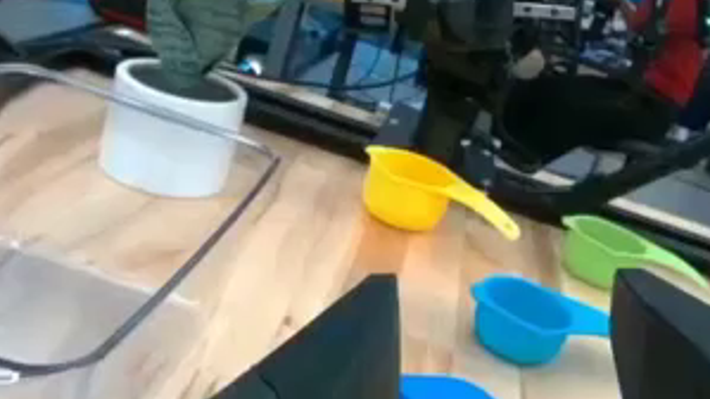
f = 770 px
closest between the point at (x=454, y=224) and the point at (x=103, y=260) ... point at (x=103, y=260)
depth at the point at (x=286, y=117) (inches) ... 30.6
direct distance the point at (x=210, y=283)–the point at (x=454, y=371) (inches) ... 6.2
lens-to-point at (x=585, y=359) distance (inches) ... 20.6
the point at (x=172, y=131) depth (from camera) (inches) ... 22.0
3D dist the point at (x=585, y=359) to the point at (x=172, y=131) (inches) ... 13.0
